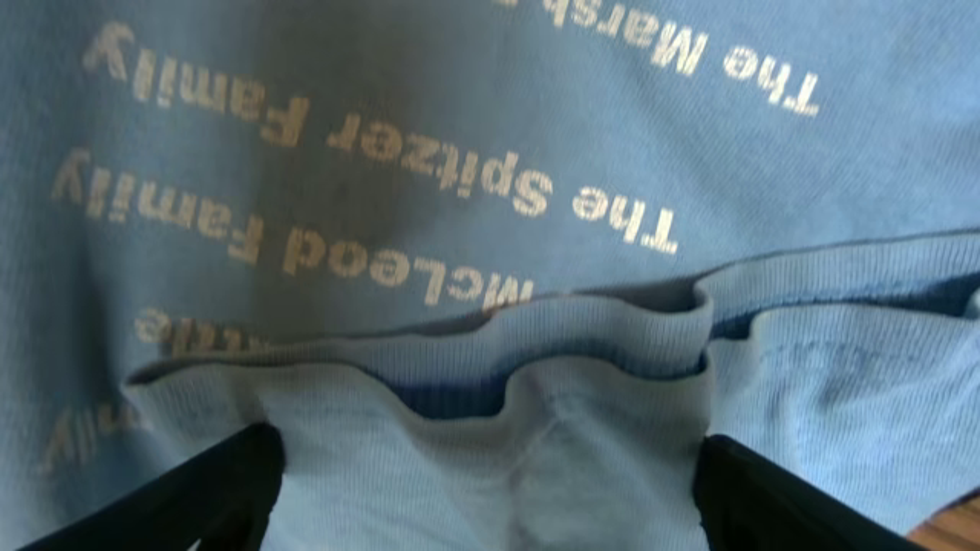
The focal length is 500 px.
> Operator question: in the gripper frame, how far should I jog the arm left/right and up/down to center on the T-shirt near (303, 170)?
The gripper should go 3.3 cm to the left and 5.0 cm up.
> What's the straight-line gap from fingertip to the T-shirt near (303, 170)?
Estimated at 6.2 cm.
